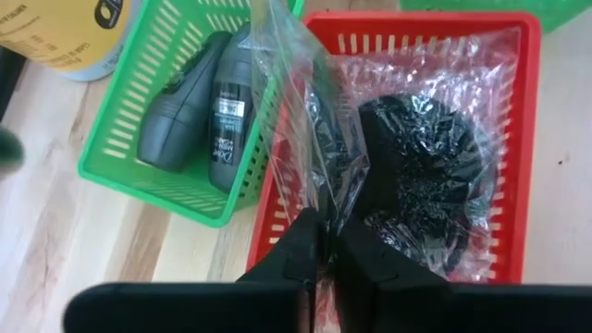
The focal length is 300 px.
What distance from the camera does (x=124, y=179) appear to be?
0.186 meters

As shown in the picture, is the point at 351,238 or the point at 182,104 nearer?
the point at 351,238

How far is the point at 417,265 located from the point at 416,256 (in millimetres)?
75

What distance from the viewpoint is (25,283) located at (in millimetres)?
250

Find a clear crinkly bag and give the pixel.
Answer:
[314,121]

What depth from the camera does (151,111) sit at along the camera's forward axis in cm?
19.6

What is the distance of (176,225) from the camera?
0.224m

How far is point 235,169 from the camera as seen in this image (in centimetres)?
18.9

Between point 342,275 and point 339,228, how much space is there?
14 millimetres

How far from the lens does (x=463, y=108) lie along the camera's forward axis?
5.41 inches

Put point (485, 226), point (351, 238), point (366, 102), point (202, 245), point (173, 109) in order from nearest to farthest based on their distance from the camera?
point (351, 238) < point (485, 226) < point (366, 102) < point (173, 109) < point (202, 245)

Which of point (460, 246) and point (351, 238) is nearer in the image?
point (351, 238)

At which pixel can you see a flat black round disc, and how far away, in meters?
(416, 176), 0.137 meters

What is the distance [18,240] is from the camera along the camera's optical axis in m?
0.261

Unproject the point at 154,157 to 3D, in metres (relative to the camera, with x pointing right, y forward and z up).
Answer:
(-0.091, 0.190, 0.008)

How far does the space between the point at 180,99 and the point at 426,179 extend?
15.4 centimetres

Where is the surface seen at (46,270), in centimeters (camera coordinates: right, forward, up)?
(-21.0, 24.7, -8.4)

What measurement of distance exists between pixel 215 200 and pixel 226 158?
0.091ft

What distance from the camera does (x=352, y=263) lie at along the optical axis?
70mm
